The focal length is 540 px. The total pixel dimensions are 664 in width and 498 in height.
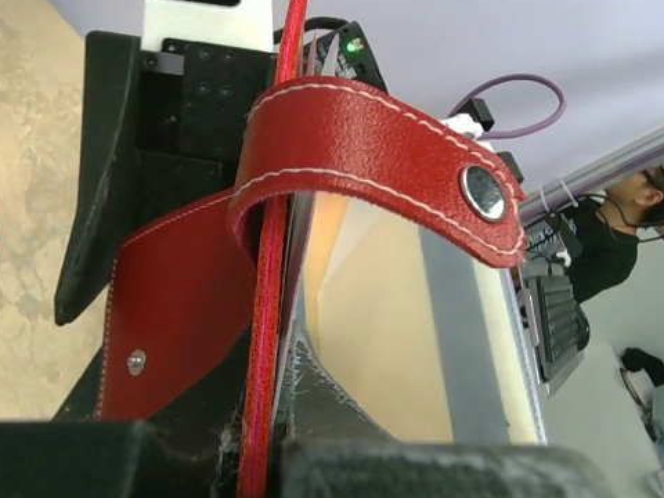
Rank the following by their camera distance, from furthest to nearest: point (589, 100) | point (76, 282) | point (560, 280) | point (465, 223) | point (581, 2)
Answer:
point (560, 280) → point (589, 100) → point (581, 2) → point (76, 282) → point (465, 223)

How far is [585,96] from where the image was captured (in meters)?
0.77

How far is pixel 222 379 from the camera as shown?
3.81 inches

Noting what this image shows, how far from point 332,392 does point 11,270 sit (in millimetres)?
545

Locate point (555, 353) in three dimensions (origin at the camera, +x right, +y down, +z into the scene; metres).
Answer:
(0.332, 0.155, 0.815)

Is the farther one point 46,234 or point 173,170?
point 46,234

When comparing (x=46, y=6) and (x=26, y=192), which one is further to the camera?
(x=46, y=6)

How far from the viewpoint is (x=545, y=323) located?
2.543 ft

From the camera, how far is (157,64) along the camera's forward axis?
230 mm

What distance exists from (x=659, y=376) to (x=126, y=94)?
3481 millimetres

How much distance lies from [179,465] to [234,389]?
0.05 meters

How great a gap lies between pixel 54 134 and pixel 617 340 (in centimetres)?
312.9

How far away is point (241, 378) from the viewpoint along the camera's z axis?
0.10 meters

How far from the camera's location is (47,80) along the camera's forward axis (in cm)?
68.3

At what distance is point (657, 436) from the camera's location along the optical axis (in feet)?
9.22

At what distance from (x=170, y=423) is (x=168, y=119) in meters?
0.19

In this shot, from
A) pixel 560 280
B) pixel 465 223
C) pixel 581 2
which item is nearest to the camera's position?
pixel 465 223

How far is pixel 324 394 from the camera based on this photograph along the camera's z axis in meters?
0.09

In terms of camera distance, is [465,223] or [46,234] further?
[46,234]

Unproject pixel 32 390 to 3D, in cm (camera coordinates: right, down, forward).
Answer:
(-28.4, 13.5, 49.6)

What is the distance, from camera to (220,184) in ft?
0.80

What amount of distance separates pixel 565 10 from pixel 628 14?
8.0 centimetres

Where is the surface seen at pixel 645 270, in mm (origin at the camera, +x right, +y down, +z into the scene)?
(1562, 107, 2737)
